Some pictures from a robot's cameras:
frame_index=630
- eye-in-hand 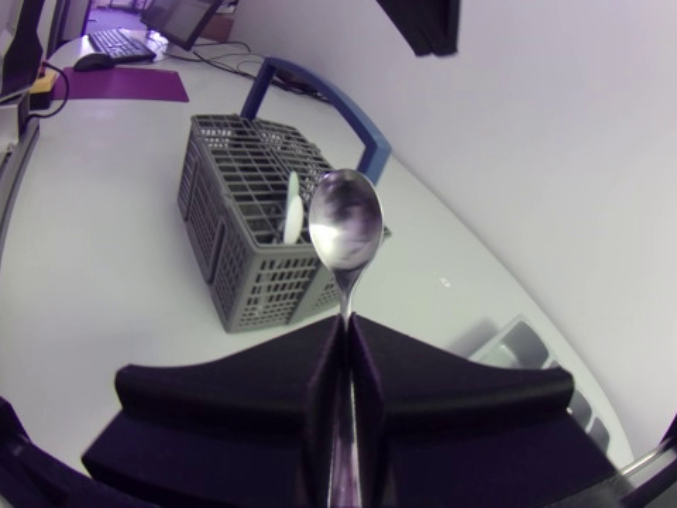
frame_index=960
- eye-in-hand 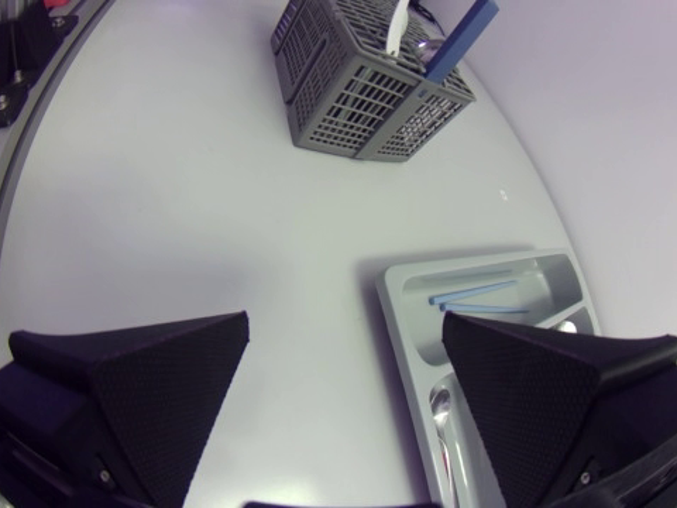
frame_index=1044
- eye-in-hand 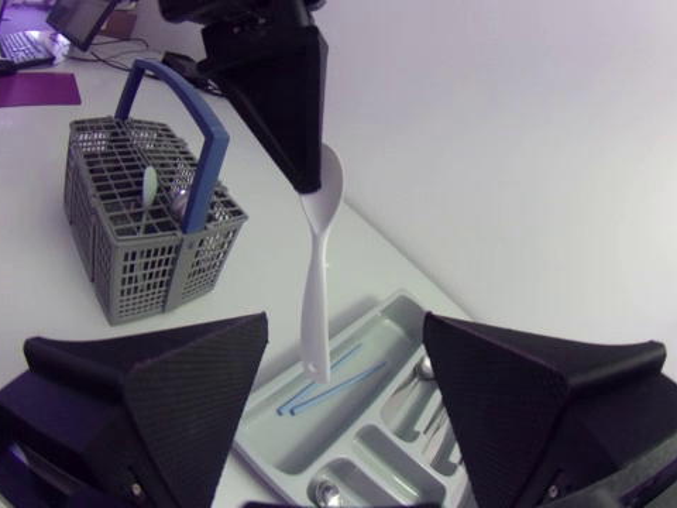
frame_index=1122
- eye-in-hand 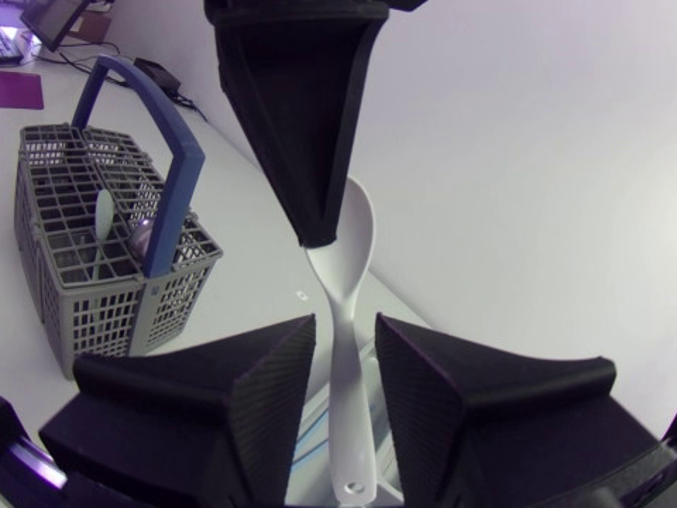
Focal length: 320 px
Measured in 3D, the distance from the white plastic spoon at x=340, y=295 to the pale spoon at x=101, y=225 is 17.3 cm.
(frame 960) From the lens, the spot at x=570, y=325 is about 36.8 cm away.
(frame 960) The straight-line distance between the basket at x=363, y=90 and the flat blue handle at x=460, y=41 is 9.0 cm.
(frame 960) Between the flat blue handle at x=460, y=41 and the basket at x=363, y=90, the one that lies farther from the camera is the basket.
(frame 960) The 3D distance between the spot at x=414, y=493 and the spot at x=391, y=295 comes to 16.4 cm.
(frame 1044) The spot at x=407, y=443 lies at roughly 28.5 cm from the camera.
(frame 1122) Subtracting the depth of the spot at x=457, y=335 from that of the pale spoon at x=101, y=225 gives -50.5 cm.
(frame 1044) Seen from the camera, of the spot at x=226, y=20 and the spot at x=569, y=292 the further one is the spot at x=569, y=292.
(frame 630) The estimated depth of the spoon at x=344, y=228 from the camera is 11.0 cm.
